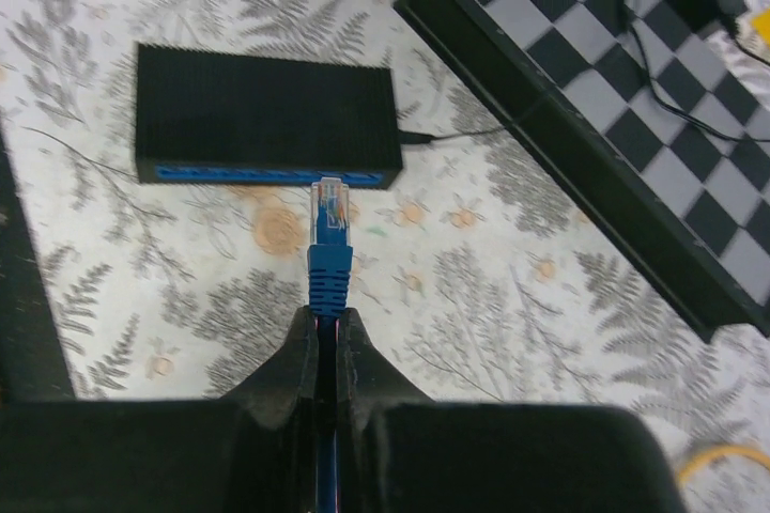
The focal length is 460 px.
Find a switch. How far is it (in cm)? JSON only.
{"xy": [266, 112], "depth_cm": 23.9}
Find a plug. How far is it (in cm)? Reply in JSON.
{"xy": [330, 205], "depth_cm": 13.8}
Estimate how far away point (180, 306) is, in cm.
22.9
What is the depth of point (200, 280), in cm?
23.5
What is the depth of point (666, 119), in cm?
30.1
